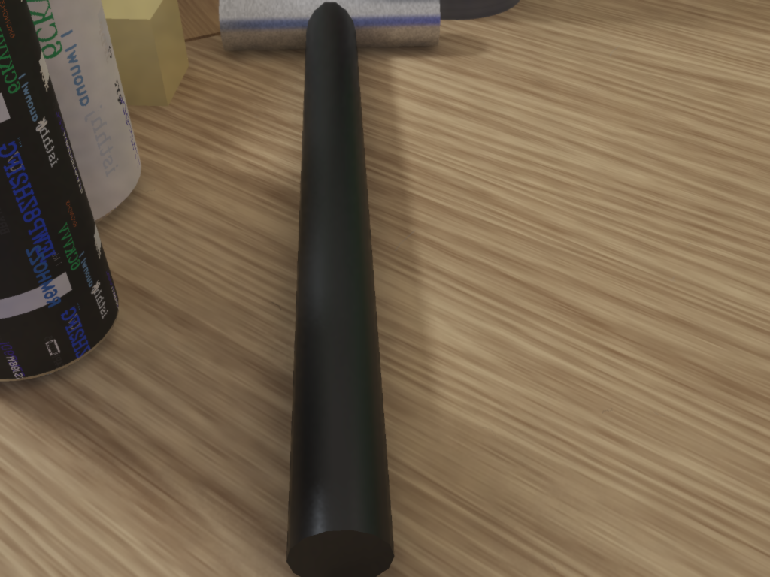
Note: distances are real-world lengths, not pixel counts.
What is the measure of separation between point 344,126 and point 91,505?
6.54 inches

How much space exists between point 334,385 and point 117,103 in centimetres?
14.9

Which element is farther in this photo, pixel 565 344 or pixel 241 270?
pixel 241 270

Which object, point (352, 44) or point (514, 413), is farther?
point (352, 44)

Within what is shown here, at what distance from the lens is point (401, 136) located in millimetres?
344

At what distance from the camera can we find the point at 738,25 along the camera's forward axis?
16.97 inches

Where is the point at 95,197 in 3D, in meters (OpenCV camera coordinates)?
(-0.105, -0.033, 0.284)

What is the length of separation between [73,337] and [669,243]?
8.19 inches

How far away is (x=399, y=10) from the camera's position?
391 mm

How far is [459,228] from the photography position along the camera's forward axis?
0.29m

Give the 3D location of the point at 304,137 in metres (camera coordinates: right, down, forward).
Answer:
(-0.032, -0.059, 0.308)

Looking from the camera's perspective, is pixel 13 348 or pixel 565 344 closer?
pixel 13 348

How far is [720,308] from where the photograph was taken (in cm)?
26.3

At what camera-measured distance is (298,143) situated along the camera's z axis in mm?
340

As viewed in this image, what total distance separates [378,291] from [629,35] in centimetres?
24.6

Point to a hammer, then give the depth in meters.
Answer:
[334, 279], 0.235 meters

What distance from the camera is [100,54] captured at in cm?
26.8

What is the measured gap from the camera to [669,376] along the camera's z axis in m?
0.24
